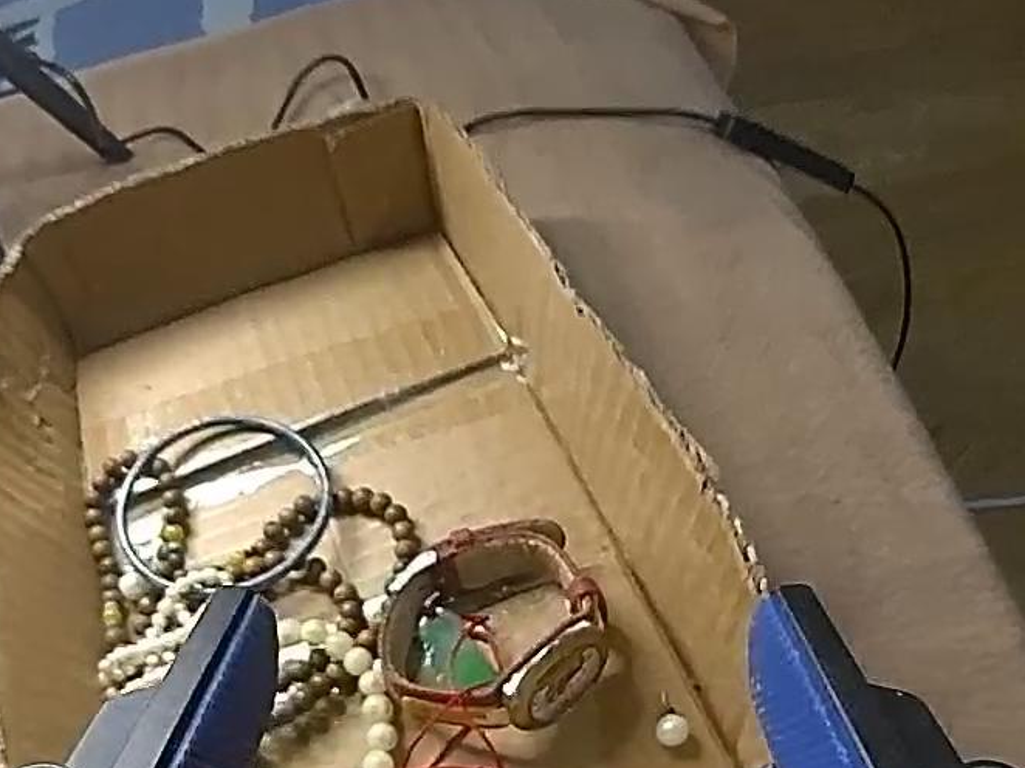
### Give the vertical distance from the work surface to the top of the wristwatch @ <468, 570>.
Measured up from the work surface, the highest point of the wristwatch @ <468, 570> is at 3.7 cm.

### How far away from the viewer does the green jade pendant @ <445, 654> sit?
Relative to the camera, the green jade pendant @ <445, 654> sits at a depth of 24.5 cm.

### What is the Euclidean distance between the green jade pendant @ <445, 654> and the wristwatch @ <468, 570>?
The distance of the green jade pendant @ <445, 654> from the wristwatch @ <468, 570> is about 2.5 cm.

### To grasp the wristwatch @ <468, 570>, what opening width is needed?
The wristwatch @ <468, 570> is roughly 6.1 cm across.

